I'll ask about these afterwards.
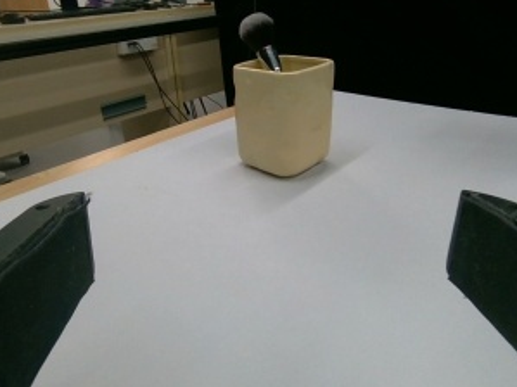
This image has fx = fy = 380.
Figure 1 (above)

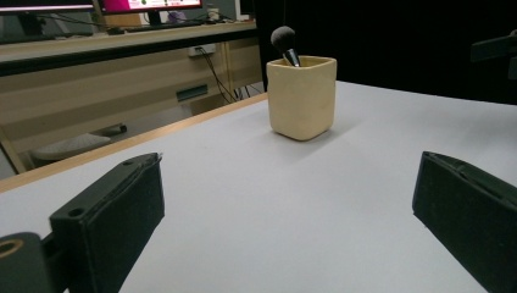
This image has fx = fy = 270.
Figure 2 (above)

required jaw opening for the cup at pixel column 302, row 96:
10.0 cm.
